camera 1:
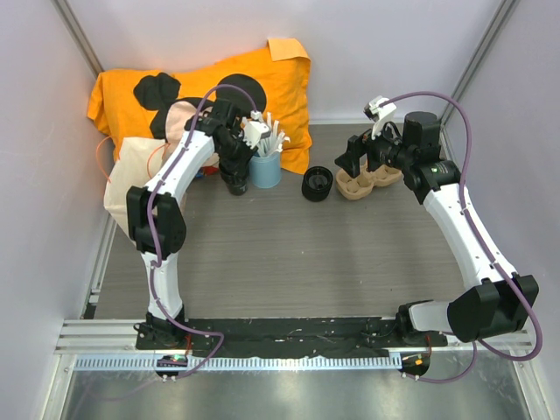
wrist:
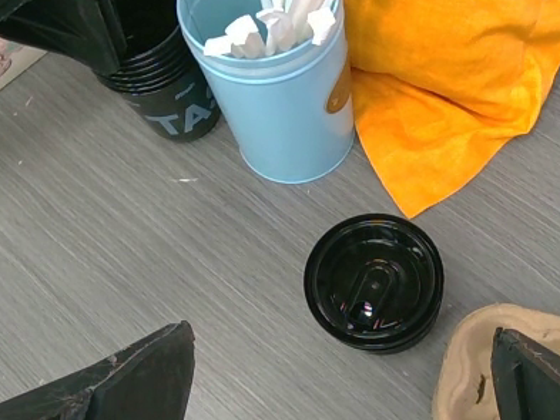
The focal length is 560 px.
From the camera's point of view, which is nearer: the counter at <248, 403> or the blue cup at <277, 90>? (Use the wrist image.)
The blue cup.

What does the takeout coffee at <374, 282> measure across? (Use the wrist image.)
90 millimetres.

